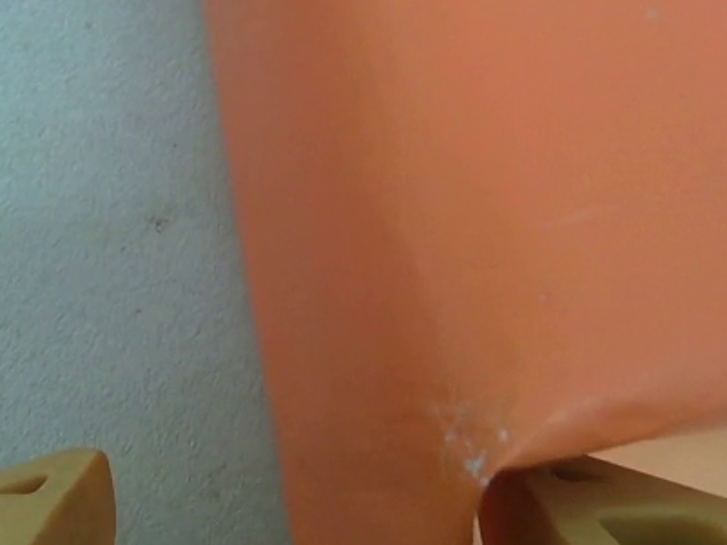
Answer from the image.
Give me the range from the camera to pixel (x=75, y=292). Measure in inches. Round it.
5 inches.

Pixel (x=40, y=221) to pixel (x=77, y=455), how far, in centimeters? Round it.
5 centimeters.

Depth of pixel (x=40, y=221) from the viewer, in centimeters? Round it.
12 centimeters.

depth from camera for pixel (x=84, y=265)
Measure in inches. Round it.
5 inches.

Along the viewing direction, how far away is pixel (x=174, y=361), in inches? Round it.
5 inches.

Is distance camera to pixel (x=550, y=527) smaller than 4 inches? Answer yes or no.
Yes.

